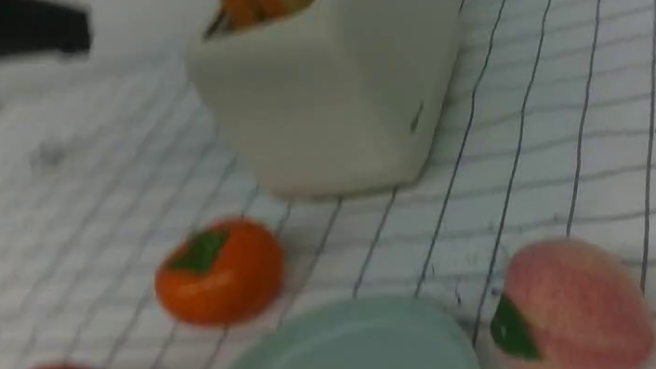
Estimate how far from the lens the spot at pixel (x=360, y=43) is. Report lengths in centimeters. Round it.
~56 centimeters.

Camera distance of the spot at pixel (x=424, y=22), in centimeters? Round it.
~64 centimeters.

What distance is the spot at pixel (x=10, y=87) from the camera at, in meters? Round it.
~1.28 meters.

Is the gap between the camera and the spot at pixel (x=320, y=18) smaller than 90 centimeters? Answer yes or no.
Yes.

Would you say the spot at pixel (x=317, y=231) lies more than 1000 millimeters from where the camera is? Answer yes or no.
No.

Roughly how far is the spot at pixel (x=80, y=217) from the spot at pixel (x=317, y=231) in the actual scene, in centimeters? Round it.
~31 centimeters.

